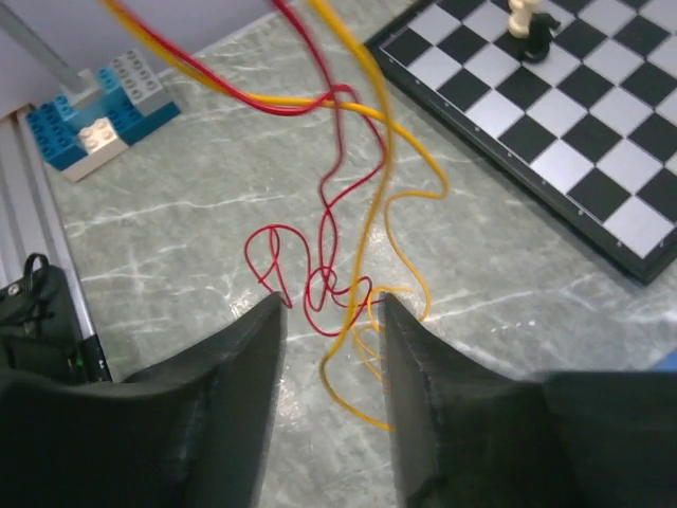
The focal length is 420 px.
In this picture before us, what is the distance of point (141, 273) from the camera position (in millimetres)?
376

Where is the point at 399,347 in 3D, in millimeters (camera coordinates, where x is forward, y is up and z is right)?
(97, -22, 12)

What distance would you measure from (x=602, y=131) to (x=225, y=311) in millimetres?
346

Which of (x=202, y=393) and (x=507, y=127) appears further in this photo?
(x=507, y=127)

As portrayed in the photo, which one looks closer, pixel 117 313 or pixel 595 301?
pixel 595 301

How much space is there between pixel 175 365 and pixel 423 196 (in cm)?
30.5

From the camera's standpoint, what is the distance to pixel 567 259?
0.330m

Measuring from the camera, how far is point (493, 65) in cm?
36.9

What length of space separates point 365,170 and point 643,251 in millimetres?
227

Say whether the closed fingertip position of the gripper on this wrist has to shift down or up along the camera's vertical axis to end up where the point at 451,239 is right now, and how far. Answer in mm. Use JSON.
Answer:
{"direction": "up", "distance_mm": 29}

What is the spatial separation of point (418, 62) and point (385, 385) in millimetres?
286

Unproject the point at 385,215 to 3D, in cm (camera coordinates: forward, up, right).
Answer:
(36.1, 3.2, 3.4)

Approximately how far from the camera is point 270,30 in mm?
444

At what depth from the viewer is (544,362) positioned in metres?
0.309

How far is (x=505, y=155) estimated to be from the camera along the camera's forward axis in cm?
34.2

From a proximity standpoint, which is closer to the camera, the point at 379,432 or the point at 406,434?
the point at 406,434

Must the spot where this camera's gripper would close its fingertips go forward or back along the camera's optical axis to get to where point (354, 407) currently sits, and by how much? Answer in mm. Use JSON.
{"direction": "forward", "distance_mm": 168}

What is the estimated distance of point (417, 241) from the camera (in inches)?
13.81

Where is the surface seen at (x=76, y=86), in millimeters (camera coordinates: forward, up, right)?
(387, 156, -254)

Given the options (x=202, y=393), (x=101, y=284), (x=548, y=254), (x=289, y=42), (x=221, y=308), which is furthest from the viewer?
(x=289, y=42)

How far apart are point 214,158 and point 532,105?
0.963 feet

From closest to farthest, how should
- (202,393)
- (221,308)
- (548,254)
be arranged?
1. (202,393)
2. (548,254)
3. (221,308)

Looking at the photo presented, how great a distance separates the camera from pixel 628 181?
321mm

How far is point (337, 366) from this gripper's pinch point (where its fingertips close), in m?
0.193

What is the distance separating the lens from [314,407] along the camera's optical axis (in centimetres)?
32.1

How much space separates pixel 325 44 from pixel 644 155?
1.014ft

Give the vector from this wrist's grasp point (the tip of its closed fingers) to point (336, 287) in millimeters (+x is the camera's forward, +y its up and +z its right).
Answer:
(198, -11, -3)
